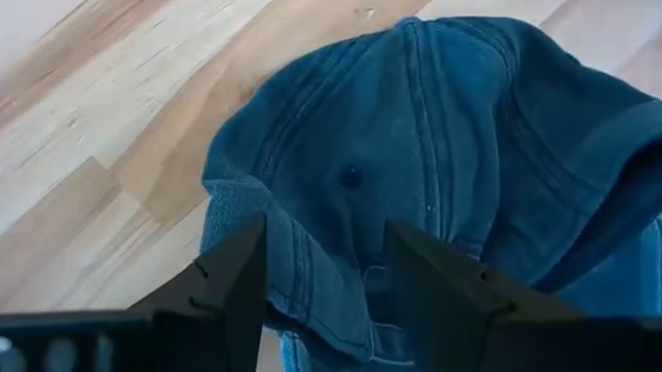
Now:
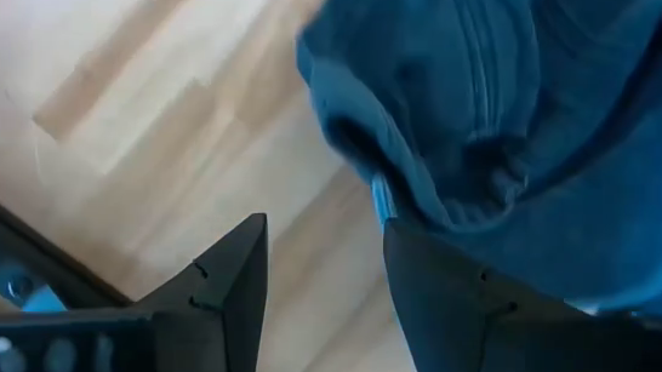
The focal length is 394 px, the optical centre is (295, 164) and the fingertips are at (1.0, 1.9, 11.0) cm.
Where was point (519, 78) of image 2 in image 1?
[476, 197]
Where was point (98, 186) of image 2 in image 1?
out of view
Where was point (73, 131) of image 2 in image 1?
out of view
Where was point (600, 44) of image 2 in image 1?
[567, 170]
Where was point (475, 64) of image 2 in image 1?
[430, 180]
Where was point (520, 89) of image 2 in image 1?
[476, 208]
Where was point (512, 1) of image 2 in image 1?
[476, 114]
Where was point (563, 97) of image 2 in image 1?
[521, 224]
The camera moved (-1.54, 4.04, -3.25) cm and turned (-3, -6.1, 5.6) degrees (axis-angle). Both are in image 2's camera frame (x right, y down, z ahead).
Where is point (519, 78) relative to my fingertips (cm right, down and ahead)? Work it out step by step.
Same point in image 1: (476, 197)
Lens distortion: small
Corrected for the turn = (476, 197) rotated by (3, 6.1, -5.6) degrees = (531, 157)
Disparity in y = 157 - 78 = 79 px
Pixels from centre = 157 - 164 = -7 px
Depth = (focal length * move down - pixels from centre * move ahead) / disparity = (394 * 4.04 - (-7) * (-3.25)) / 79 = (1591.76 - 22.75) / 79 = 1569.01 / 79 = 19.9 cm
Right of the camera = (x - centre x) * depth / focal length = (519 - 295) * 19.9 / 394 = 11.3 cm
Down from the camera = (y - centre y) * depth / focal length = (78 - 164) * 19.9 / 394 = -4.3 cm
Offset = (right, down, depth) - fingertips = (11.3, -4.3, 19.9) - (1.0, 1.9, 11.0) = (10.3, -6.2, 8.9) cm
Is that point where the fingertips would close? no
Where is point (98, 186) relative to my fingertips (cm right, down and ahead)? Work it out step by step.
Same point in image 1: out of view, so can't triangulate
Depth ~ 20.9 cm
Right of the camera = (x - centre x) * depth / focal length = (98 - 295) * 20.9 / 394 = -10.4 cm
Down from the camera = (y - centre y) * depth / focal length = (186 - 164) * 20.9 / 394 = 1.2 cm
Offset = (right, down, depth) - fingertips = (-10.4, 1.2, 20.9) - (1.0, 1.9, 11.0) = (-11.4, -0.7, 9.9) cm
Is that point where the fingertips would close? no
